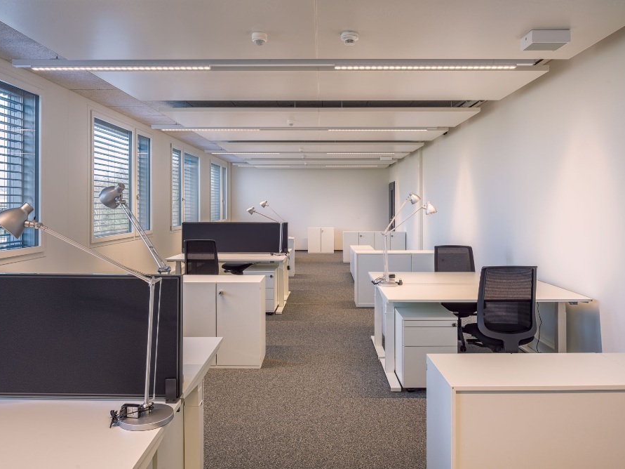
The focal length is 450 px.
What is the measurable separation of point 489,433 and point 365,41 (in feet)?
8.25

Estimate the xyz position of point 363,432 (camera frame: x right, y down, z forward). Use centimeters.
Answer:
(31, 119, 269)

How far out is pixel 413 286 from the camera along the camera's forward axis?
3865 mm

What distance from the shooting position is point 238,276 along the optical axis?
13.3ft

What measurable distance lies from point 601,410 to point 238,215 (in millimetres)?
12856

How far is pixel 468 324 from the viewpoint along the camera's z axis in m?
3.61

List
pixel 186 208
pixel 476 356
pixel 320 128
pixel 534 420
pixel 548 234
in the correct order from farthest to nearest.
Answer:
pixel 186 208
pixel 320 128
pixel 548 234
pixel 476 356
pixel 534 420

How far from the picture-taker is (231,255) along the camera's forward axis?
6.12 m

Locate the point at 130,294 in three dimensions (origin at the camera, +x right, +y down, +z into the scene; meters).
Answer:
(-0.62, 0.21, 1.54)

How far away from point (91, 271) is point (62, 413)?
4.54m

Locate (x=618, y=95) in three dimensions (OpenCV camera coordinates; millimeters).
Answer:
(2154, -975, 3142)

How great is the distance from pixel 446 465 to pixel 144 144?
7087 millimetres

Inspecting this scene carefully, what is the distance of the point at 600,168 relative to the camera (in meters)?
3.36

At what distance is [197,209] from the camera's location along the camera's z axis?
10.6 m

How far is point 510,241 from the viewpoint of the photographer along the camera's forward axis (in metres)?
4.94

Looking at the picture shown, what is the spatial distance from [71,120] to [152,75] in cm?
189

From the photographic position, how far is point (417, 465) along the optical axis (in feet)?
7.60

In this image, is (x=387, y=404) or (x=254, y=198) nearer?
(x=387, y=404)

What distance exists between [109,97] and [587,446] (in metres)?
5.75

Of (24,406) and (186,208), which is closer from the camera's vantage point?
(24,406)

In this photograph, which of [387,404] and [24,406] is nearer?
[24,406]

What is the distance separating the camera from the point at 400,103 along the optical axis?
620cm

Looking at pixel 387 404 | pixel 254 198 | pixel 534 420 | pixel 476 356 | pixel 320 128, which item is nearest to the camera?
pixel 534 420
